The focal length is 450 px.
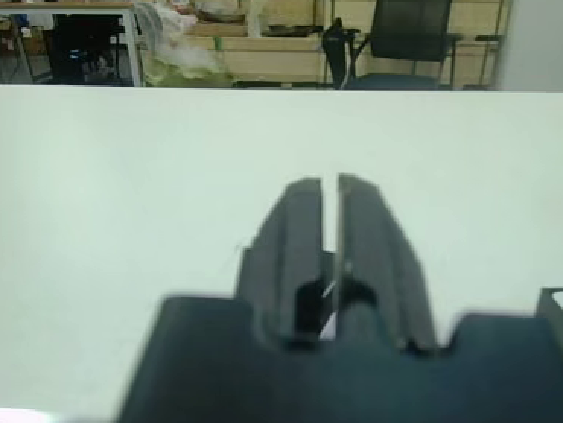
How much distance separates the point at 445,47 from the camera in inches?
85.96

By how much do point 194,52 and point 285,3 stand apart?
2.250ft

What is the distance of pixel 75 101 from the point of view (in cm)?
65.6

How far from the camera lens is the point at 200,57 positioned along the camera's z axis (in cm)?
240.5

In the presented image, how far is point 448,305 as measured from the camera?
231 millimetres

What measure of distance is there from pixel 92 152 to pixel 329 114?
0.275 metres

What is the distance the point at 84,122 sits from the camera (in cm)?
56.3

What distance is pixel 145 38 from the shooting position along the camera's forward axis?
2583 mm

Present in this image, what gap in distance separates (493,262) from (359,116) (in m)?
0.329

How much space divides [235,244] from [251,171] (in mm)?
128

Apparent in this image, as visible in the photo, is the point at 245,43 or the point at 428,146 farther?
the point at 245,43

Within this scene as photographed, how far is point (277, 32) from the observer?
8.674 ft

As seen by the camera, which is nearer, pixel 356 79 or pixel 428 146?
pixel 428 146

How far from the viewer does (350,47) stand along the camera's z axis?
2249 millimetres

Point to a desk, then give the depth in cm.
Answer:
[32,6], 289.3 cm

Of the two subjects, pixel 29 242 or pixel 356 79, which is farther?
pixel 356 79

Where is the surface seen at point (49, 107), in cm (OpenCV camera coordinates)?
(-30.5, -13.8, 63.1)

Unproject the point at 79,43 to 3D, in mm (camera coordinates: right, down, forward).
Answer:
(-1455, -1221, 3452)
